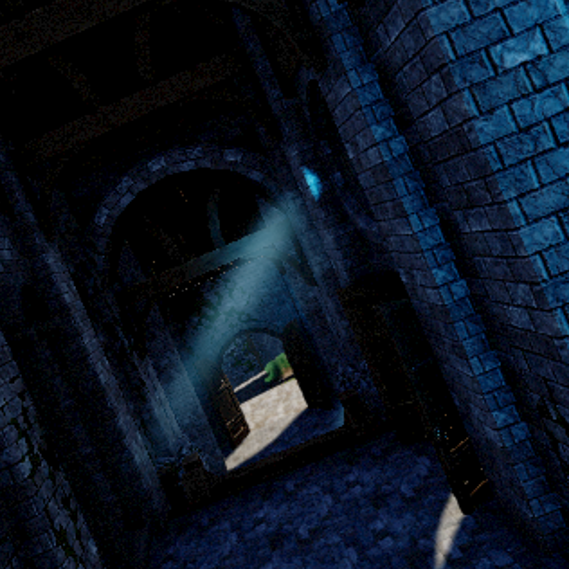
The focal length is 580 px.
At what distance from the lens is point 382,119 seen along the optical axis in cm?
565

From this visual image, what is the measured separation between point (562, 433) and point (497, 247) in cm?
147

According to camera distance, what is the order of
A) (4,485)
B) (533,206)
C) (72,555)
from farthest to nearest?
(72,555), (4,485), (533,206)

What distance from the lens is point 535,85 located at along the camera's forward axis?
3.83m

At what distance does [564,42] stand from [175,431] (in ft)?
38.9

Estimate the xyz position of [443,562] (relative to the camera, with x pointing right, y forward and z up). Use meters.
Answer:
(1.62, 6.58, -2.94)

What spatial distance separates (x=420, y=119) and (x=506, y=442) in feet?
10.9

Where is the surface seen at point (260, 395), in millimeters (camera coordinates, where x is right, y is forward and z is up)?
(-1333, 27429, -5165)

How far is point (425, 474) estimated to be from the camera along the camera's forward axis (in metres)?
8.49

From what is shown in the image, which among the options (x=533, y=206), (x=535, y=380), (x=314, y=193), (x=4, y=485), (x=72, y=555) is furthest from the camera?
(x=314, y=193)

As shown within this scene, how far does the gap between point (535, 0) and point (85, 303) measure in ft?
31.8

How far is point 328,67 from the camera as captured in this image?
19.4 ft

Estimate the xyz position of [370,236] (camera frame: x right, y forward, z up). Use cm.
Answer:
(113, 838, 69)

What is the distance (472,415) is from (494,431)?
0.44m

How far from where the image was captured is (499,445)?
6.06 meters

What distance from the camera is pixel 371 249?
29.9ft

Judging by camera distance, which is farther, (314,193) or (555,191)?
(314,193)

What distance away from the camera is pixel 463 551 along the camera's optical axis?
21.8 ft

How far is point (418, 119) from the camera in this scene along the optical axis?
14.7ft

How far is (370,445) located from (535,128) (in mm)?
7157

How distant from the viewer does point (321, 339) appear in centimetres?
1911

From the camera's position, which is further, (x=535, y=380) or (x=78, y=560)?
(x=78, y=560)

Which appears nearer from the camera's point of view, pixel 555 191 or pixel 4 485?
pixel 555 191
